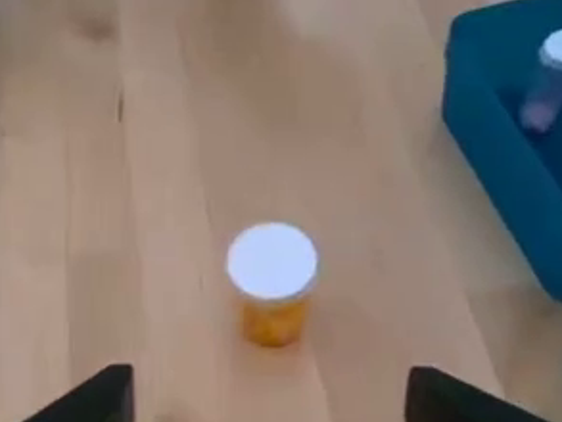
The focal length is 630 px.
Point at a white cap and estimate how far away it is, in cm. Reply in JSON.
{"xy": [271, 257], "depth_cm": 31.4}
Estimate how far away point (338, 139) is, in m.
0.432
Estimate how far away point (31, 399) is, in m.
0.359
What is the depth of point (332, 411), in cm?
34.1
